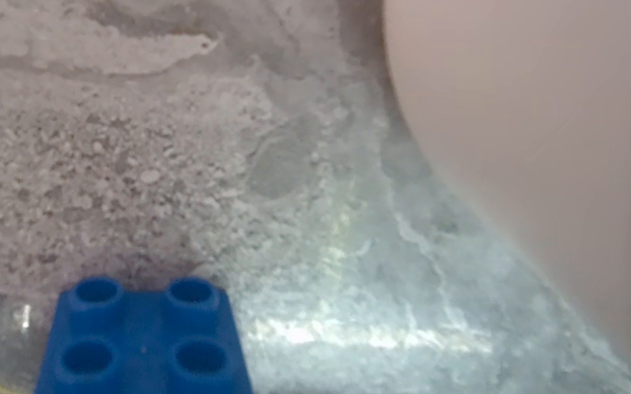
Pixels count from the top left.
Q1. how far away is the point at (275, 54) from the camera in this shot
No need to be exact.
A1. 0.09 m

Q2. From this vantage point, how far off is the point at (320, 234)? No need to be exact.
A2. 0.10 m

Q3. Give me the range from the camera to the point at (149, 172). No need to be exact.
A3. 0.09 m

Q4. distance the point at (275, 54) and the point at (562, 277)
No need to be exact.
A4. 0.07 m

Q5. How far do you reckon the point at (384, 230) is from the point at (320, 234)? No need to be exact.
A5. 0.01 m

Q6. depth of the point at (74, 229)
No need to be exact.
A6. 0.09 m

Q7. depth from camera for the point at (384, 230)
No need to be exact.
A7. 0.11 m

